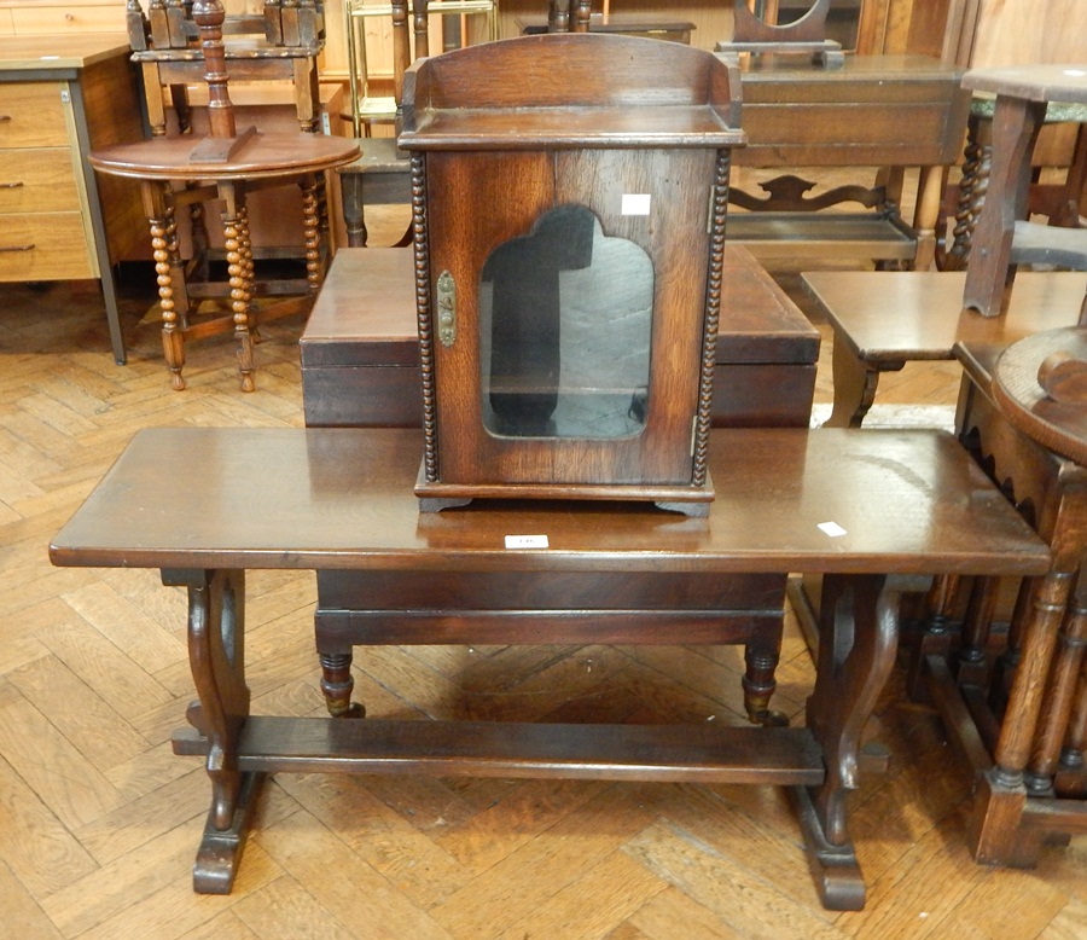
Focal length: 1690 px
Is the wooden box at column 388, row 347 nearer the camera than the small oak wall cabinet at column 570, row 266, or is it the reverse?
The small oak wall cabinet.

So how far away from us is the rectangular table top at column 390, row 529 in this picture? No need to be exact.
1.8 m.

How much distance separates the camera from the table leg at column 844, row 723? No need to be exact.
2.0 m.

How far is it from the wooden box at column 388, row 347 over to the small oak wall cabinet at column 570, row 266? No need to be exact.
0.4 m.

